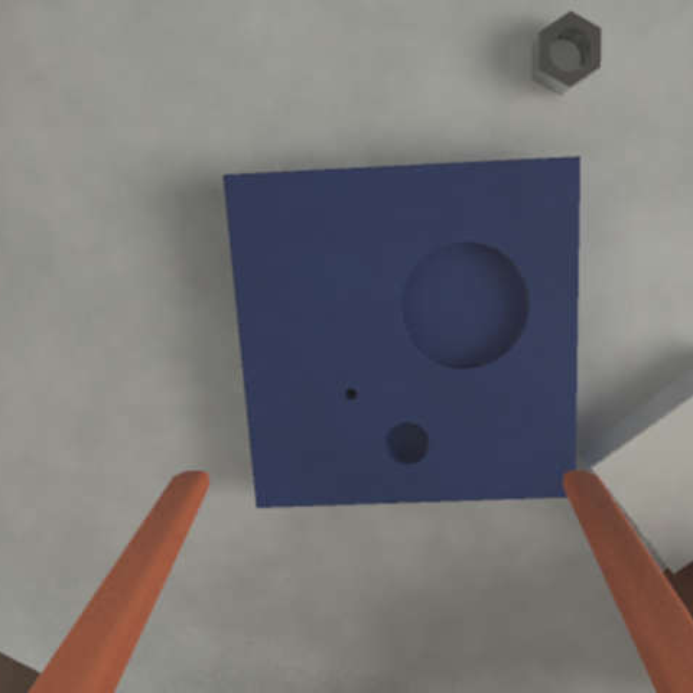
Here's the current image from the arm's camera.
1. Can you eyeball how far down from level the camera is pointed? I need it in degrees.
78°
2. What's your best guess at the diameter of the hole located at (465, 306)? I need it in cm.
4.2 cm
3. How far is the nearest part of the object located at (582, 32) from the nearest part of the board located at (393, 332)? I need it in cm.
2.2 cm
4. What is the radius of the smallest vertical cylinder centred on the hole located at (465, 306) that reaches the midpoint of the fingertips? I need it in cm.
3.4 cm
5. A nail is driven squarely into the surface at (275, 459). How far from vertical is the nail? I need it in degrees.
0°
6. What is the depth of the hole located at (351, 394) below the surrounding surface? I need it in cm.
0.7 cm
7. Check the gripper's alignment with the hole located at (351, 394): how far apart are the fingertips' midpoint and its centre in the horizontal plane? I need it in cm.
1.5 cm
